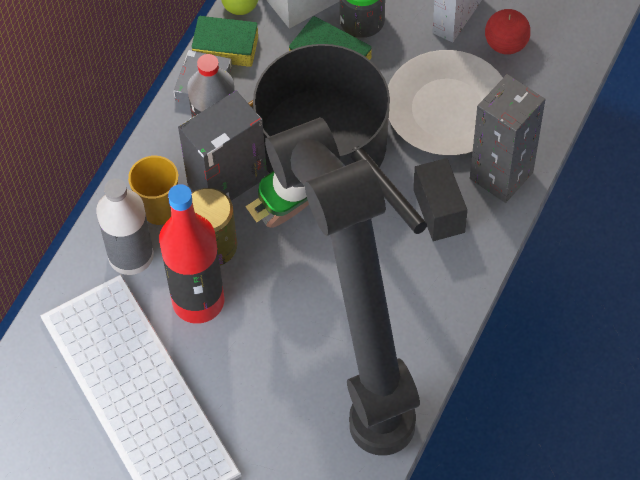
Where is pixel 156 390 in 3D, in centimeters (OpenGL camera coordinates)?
(-22.8, -21.0, -248.6)

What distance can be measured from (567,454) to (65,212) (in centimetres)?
106.5

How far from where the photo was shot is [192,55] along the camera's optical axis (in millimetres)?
2745

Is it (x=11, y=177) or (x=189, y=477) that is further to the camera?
(x=11, y=177)

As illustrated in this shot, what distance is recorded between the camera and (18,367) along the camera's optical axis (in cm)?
252.6

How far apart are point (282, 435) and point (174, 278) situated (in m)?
0.264

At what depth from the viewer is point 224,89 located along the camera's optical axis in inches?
101.05

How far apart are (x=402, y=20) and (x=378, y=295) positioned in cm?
71.5

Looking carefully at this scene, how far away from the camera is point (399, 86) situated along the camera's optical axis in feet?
8.944

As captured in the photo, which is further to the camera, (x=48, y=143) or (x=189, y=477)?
(x=48, y=143)

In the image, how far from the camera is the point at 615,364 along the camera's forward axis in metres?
3.300

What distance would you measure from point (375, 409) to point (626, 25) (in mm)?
826

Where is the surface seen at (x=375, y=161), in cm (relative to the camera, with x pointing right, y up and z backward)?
(8.2, 11.6, -263.6)

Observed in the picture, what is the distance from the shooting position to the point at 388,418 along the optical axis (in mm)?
2365

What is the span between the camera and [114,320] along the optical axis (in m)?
2.542

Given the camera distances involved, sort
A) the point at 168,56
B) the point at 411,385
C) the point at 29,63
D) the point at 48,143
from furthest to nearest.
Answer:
the point at 168,56
the point at 48,143
the point at 29,63
the point at 411,385

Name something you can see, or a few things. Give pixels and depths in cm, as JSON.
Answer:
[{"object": "pot", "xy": [341, 103], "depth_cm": 272.7}, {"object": "keyboard", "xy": [136, 387], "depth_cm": 249.2}]

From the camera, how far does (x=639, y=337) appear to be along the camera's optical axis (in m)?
3.326
